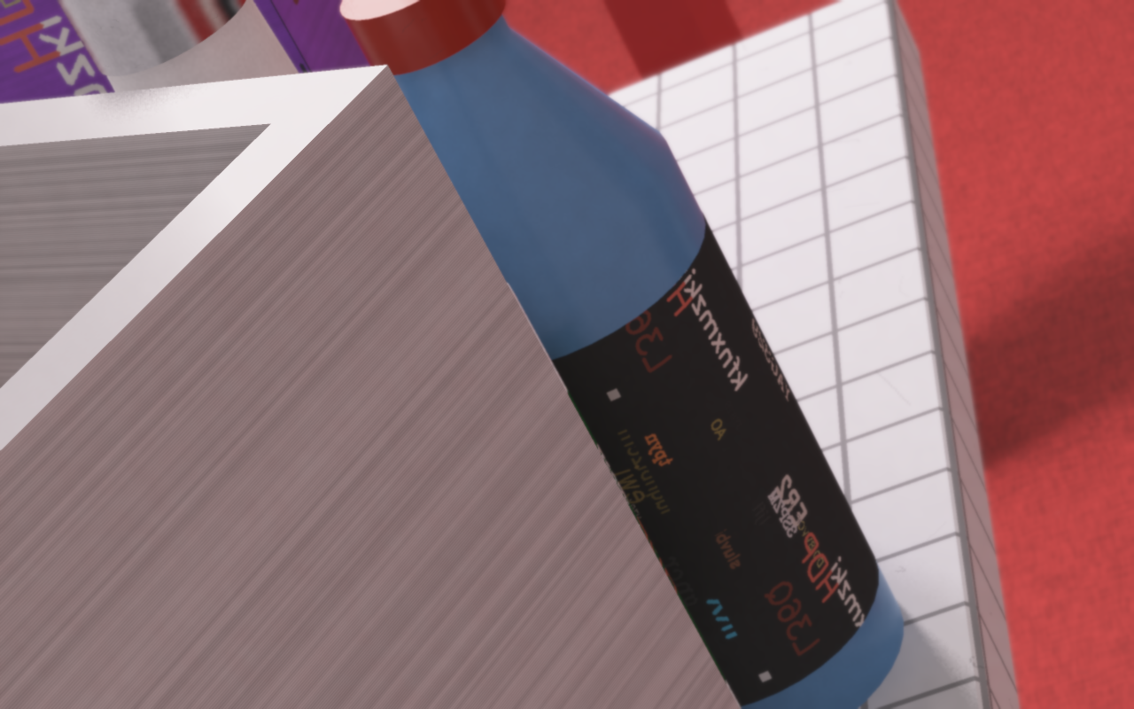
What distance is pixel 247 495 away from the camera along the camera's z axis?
1.292ft

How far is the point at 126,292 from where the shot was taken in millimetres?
387

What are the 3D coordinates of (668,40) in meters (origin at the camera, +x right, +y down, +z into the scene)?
(0.068, -0.210, 1.883)

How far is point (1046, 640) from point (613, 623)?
4.811 feet

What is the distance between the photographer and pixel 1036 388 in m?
2.124

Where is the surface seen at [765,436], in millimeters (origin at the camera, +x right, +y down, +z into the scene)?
(41, 17, 581)

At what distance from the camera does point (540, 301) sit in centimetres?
55.0

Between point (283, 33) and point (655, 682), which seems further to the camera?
point (283, 33)

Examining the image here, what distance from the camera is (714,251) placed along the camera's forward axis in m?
0.575

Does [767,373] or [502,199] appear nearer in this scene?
[502,199]

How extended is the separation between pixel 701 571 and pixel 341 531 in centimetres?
18.7

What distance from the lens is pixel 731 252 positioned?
2.634ft

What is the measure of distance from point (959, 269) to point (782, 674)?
1746 millimetres

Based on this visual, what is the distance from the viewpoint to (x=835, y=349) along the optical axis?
0.734 m

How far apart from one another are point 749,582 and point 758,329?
0.053m

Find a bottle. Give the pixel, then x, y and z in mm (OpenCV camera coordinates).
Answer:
(651, 350), at (17, -1, 560)

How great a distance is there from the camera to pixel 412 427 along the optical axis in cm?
41.7

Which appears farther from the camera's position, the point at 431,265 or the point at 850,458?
the point at 850,458
